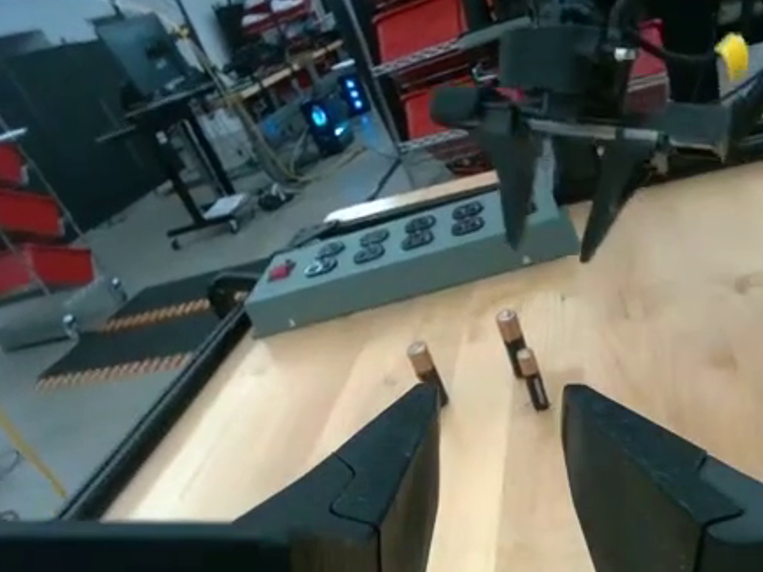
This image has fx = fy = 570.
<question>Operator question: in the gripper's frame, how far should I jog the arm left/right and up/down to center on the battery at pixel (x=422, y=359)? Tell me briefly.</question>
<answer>Go 36 millimeters to the left and 106 millimeters down.</answer>
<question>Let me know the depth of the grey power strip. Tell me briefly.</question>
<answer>That's 540 millimeters.</answer>
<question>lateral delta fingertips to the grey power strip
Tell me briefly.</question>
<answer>Approximately 32 millimeters to the left.</answer>
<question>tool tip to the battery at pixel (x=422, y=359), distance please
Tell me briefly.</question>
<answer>275 millimeters, roughly.</answer>
